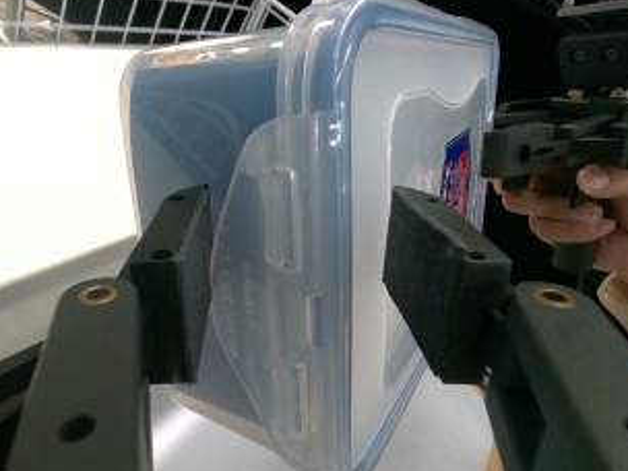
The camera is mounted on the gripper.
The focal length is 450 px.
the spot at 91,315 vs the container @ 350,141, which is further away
Of the spot at 91,315 and the container @ 350,141, the more remote from the camera is the container @ 350,141.
